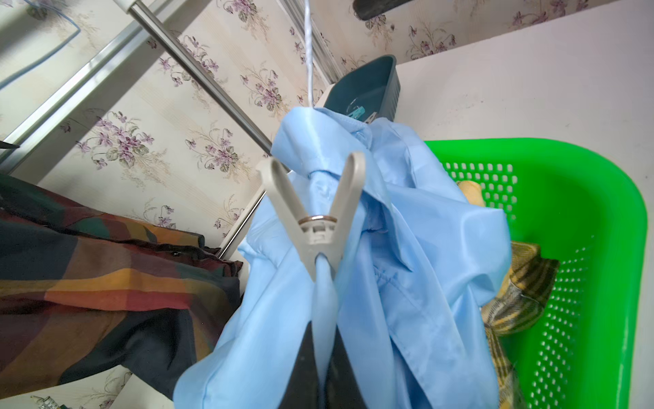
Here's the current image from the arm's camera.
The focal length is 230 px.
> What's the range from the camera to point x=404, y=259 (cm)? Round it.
15 cm.
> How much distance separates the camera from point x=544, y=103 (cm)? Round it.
30 cm.
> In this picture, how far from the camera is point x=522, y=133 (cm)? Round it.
30 cm.
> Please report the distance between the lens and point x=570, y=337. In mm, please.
139 mm.
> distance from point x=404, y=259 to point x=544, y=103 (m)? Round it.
0.32 m.
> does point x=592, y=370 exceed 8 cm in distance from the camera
Yes.
